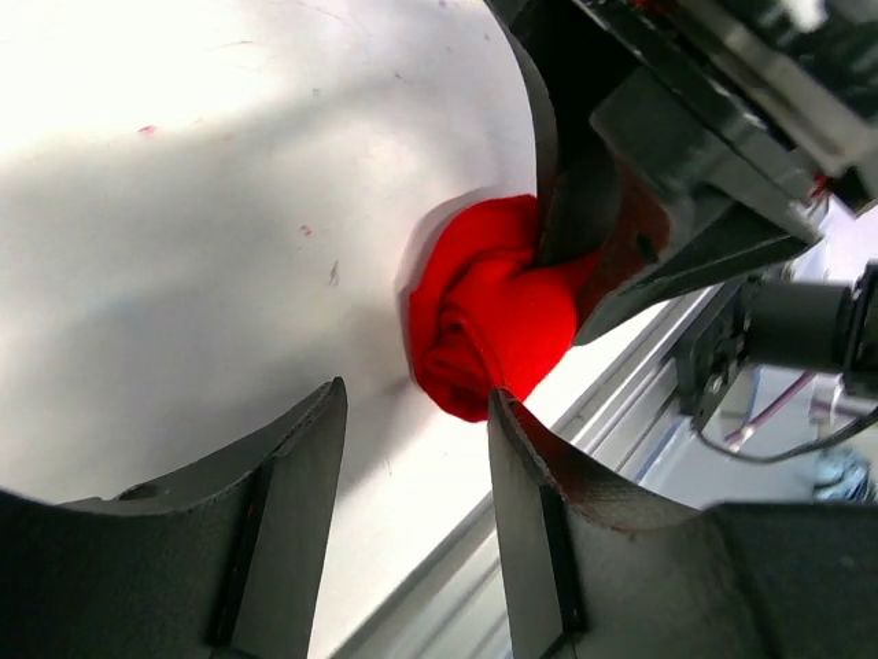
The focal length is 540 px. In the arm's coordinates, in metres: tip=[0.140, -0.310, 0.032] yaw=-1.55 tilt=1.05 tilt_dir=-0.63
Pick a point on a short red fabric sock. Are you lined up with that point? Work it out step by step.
Short red fabric sock: pixel (491, 319)
Spot straight below the gripper: (365, 384)
Gap right in the image ≈ 0.025 m
Gap up in the image ≈ 0.020 m
Image right, in the arm's axes = (cos(yaw), sin(yaw)) = (cos(-1.55), sin(-1.55)) = (0.021, -1.000)
Image up, in the arm's axes = (-sin(yaw), cos(yaw)) = (1.000, 0.021)
Move = gap right × image right + gap up × image up = 0.025 × (0.021, -1.000) + 0.020 × (1.000, 0.021) = (0.021, -0.025) m
Target = tip + move = (0.140, -0.310) + (0.021, -0.025) = (0.161, -0.335) m
Distance to move = √(0.021² + (-0.025)²) = 0.033 m
Lined up (within 0.02 m)? 0.033 ≥ 0.02, so no
